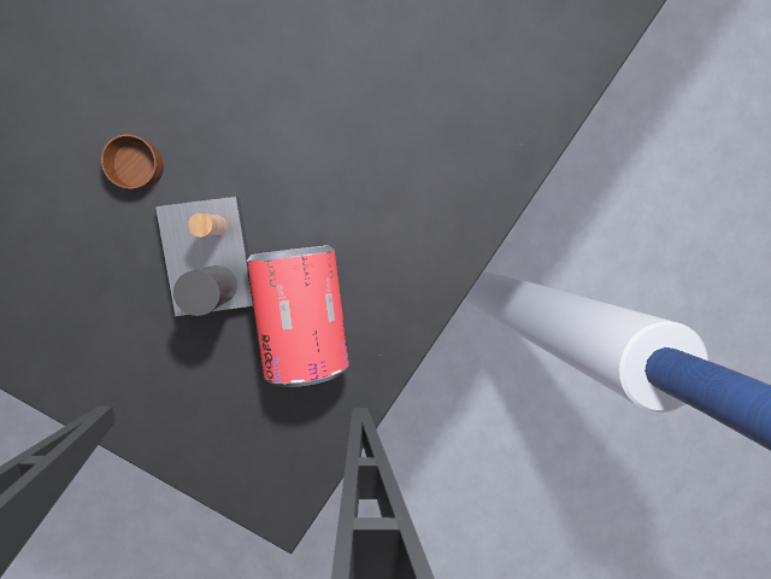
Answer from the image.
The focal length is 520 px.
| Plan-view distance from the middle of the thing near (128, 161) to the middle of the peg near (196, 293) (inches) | 4.9 |
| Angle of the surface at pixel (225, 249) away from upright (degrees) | 90 |
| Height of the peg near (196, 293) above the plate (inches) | 2.6 |
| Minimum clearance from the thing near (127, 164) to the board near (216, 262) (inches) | 0.7 |
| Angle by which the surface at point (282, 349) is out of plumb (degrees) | 68 |
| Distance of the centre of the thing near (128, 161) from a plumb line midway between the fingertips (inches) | 7.4 |
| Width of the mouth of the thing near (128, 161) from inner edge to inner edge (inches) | 1.7 |
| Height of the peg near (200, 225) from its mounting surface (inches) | 2.0 |
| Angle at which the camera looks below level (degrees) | 82 |
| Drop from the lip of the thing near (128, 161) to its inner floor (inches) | 0.8 |
